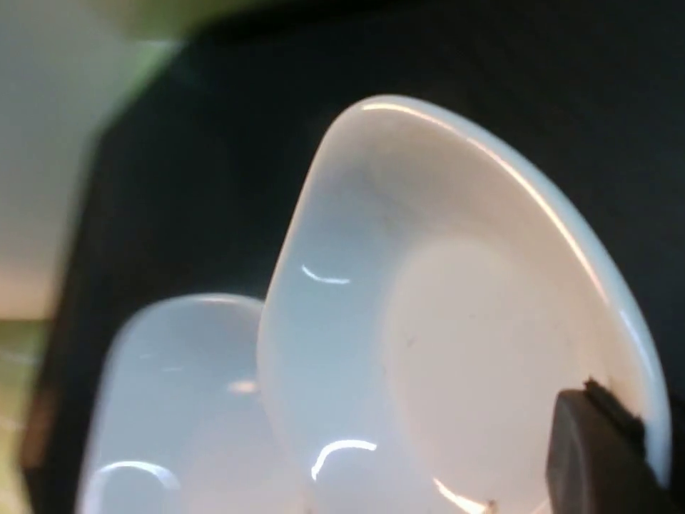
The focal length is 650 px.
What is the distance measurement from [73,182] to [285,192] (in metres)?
0.14

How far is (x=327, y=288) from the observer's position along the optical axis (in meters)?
0.18

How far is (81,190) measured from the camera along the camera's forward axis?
350mm

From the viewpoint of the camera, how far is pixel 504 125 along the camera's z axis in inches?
8.94

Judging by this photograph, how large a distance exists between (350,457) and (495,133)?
12.3 centimetres

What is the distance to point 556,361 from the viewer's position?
135mm

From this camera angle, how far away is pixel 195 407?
0.27m

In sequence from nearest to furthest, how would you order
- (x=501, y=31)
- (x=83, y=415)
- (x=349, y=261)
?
(x=349, y=261) < (x=501, y=31) < (x=83, y=415)

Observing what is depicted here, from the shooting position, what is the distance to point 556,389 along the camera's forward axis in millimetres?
138

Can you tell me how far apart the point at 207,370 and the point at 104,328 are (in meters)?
0.08

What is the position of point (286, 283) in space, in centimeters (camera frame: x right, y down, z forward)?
(-1.6, 0.7, 18.4)

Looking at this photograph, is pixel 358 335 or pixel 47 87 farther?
pixel 47 87

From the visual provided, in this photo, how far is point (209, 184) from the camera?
0.31 metres

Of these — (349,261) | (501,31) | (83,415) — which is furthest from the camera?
(83,415)

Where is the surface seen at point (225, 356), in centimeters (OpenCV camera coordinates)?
(-4.8, 4.1, 26.6)

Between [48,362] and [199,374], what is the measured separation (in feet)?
0.30

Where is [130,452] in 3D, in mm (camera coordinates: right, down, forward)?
(-88, 81, 271)

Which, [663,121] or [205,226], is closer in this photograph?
[663,121]

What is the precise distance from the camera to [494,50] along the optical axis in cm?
23.7

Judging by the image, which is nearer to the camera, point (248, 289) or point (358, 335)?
point (358, 335)

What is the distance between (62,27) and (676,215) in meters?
0.30

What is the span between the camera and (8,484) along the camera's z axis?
0.34 meters

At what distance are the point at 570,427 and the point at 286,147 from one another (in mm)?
207
